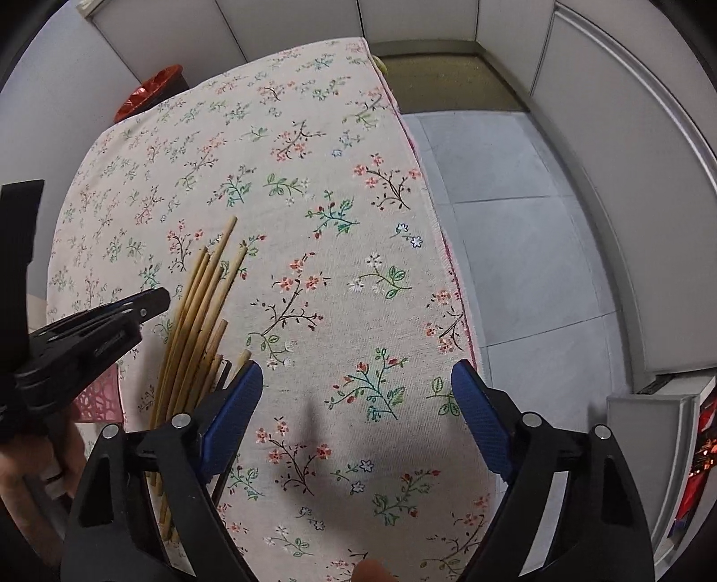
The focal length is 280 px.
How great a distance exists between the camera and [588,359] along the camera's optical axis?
0.414 meters

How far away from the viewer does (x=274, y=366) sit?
18.2cm

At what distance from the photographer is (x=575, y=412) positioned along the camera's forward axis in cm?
39.4

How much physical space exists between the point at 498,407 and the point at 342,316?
4.80 inches

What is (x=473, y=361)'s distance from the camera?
16.3 cm

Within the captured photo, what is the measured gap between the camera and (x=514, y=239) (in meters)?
0.502

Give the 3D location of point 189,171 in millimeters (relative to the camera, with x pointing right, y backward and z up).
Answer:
(-197, -255, 141)

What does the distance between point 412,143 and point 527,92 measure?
2.239ft

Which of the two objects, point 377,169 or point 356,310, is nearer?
point 356,310

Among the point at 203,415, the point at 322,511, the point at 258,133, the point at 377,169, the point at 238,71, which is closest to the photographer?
the point at 203,415

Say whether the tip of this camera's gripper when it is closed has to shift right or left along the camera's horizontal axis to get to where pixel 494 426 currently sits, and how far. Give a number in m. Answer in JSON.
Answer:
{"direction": "right", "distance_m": 0.043}

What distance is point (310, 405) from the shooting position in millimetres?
171

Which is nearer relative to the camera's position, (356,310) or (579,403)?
(356,310)

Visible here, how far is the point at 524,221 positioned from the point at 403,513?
57.9cm

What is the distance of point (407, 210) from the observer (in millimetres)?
197

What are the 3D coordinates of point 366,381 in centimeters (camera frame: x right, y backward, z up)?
(0.5, -17.0, -5.7)

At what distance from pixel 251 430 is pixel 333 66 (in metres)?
0.402

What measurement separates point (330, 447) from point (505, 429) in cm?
12.8

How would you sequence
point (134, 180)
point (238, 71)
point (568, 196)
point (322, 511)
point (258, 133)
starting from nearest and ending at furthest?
point (322, 511) → point (258, 133) → point (134, 180) → point (238, 71) → point (568, 196)

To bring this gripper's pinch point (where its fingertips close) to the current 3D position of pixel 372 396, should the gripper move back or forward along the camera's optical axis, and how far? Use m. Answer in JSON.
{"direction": "forward", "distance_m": 0.037}

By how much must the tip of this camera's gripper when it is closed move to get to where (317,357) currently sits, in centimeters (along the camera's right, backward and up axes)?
(-2.9, -5.0, -0.6)

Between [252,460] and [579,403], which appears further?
[579,403]

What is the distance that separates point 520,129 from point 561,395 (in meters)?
0.683

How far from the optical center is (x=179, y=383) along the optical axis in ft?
0.615

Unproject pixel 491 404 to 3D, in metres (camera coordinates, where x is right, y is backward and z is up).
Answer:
(0.046, -0.081, -0.038)

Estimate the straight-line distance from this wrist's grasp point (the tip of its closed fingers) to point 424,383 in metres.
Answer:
0.055

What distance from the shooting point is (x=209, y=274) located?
21.2 cm
